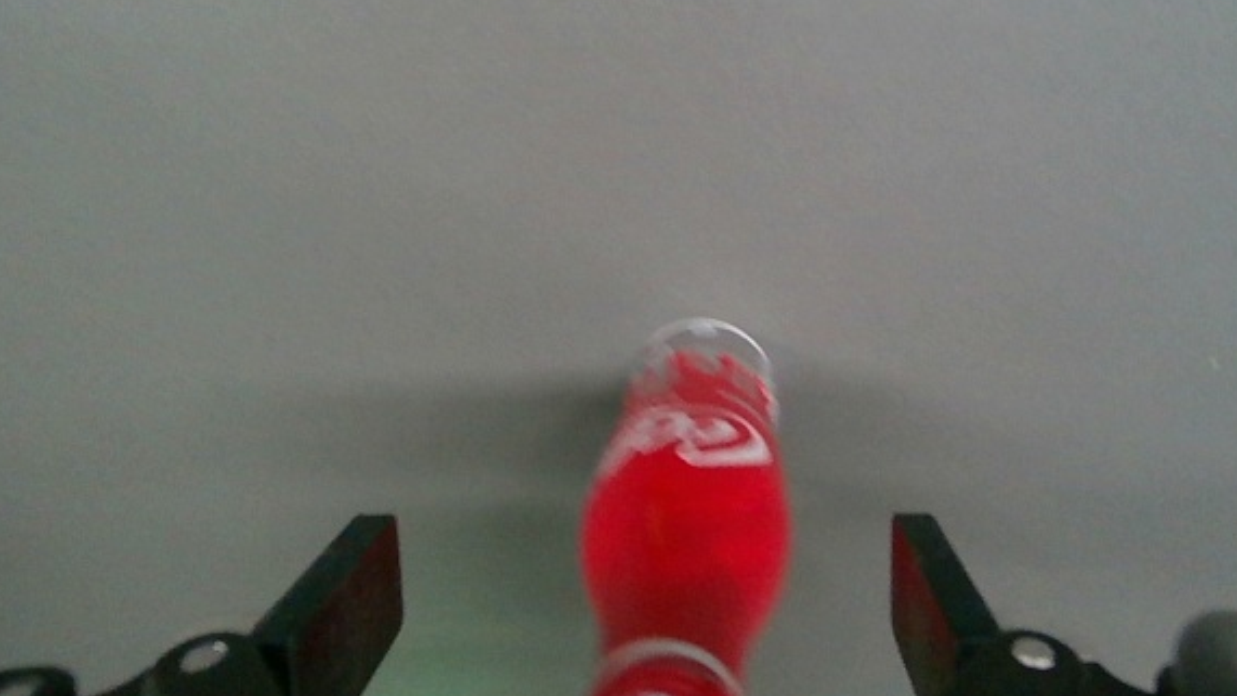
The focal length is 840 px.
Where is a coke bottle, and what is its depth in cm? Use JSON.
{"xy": [683, 558], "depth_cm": 15.9}
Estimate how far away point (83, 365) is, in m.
0.314
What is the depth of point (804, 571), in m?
0.322
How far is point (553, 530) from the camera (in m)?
0.322
